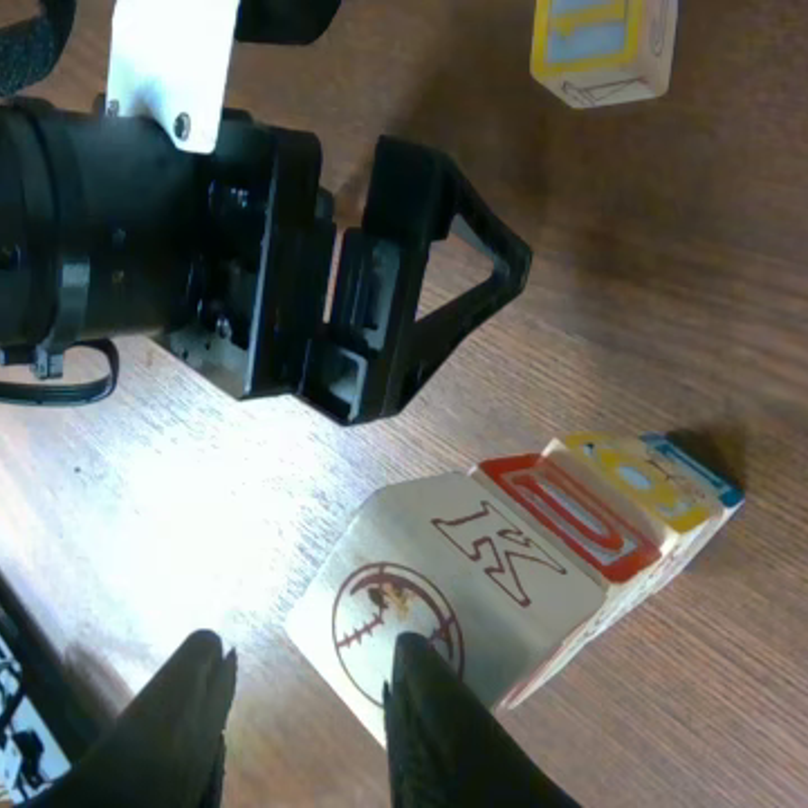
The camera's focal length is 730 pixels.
<question>From the wrist camera view, how far is the yellow-bordered block at [600, 59] from the fingertips in cm? Format: JSON</question>
<answer>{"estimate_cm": 18.4}</answer>
